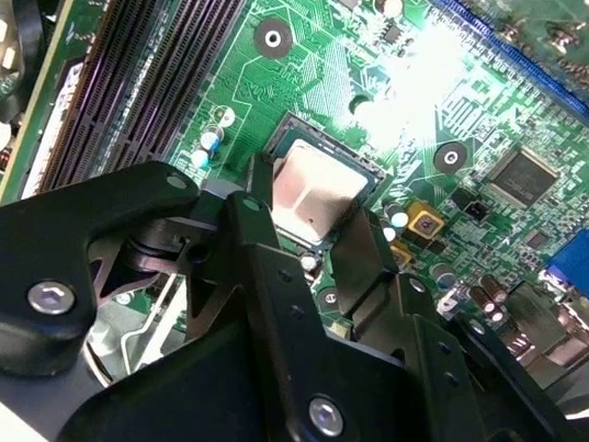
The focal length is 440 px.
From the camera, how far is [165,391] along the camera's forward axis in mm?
61

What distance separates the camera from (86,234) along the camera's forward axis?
0.079m

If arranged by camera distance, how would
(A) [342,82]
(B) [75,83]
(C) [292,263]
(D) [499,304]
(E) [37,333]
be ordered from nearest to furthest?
(E) [37,333]
(C) [292,263]
(B) [75,83]
(A) [342,82]
(D) [499,304]

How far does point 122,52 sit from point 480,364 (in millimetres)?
135

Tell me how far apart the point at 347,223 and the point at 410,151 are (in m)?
0.034

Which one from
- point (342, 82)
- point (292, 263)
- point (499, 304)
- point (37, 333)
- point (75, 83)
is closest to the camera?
point (37, 333)

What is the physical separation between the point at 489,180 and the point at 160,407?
0.477 ft

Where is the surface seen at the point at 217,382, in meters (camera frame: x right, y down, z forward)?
(-0.012, 0.025, 0.066)

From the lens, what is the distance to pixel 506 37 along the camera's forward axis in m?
0.117

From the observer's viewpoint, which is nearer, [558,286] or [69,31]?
[69,31]

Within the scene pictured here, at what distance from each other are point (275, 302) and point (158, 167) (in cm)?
5.1

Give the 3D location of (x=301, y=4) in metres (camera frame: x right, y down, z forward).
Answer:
(0.002, -0.065, 0.132)

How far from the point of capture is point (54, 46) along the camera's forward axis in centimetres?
10.0

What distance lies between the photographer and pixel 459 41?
0.459ft

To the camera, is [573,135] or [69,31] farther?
[573,135]

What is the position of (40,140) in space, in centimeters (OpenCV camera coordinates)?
(-7.3, -2.3, 12.1)

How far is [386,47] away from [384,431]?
0.371ft

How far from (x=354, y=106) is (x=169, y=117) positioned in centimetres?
6.3

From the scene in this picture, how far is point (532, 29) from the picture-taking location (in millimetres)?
104

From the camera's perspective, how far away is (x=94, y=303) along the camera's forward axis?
67 millimetres

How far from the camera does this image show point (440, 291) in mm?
189

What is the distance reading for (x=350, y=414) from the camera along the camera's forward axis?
0.216 ft

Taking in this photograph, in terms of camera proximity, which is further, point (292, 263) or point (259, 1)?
point (259, 1)
